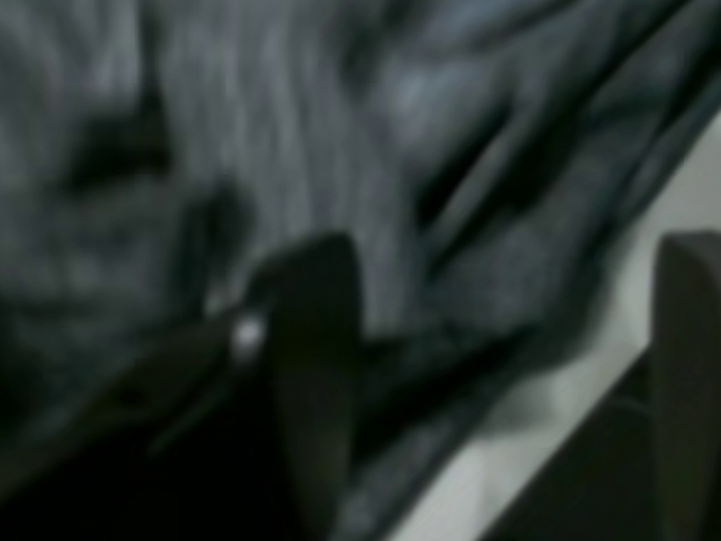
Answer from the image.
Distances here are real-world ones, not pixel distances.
The Euclidean distance from the spot at pixel column 437, row 206 to the spot at pixel column 524, row 191 measures 2 cm.
The scene depth at the spot at pixel column 628, row 201 is 19 cm.
The spot at pixel column 501, row 208 lies at a distance from the spot at pixel column 73, row 334 of about 9 cm.
